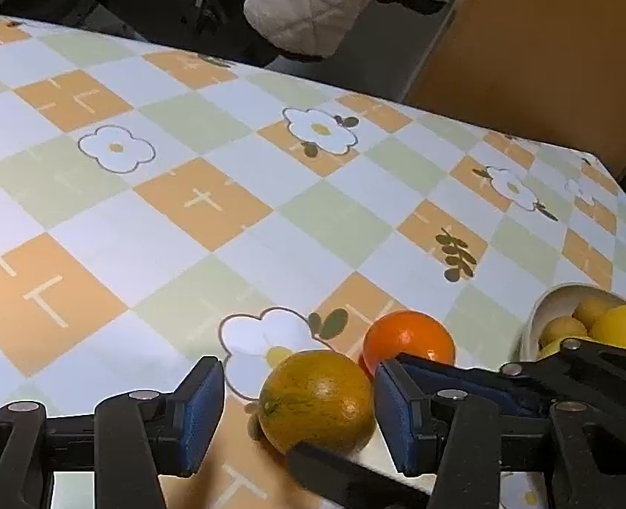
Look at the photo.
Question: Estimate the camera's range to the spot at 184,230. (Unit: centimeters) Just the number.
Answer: 26.2

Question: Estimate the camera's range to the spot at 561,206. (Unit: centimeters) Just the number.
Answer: 46.8

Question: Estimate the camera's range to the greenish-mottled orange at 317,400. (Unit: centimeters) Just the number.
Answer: 18.0

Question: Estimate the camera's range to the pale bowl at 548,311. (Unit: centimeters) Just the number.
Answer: 30.1

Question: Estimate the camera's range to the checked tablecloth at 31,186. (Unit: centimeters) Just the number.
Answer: 23.8

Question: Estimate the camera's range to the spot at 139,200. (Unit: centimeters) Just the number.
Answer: 26.3

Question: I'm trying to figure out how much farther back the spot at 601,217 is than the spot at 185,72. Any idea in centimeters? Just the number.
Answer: 12.4

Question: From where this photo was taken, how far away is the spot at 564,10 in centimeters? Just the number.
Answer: 55.4

